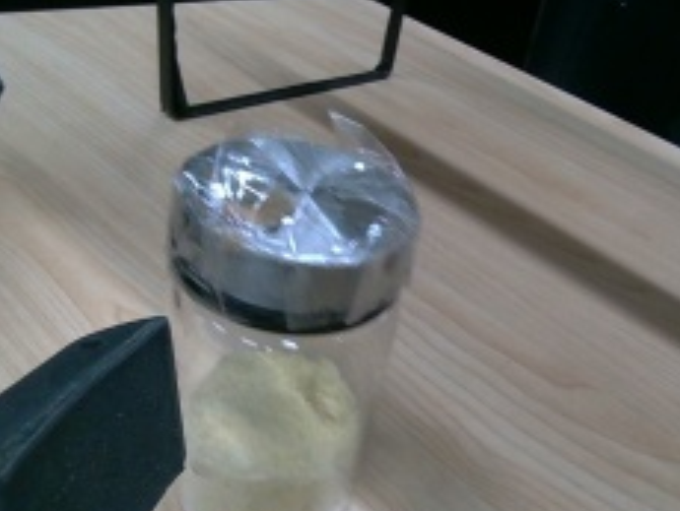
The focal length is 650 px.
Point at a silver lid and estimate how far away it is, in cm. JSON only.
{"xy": [294, 211], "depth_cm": 13.3}
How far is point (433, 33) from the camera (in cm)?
63.6
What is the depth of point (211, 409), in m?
0.15
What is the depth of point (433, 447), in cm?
23.5
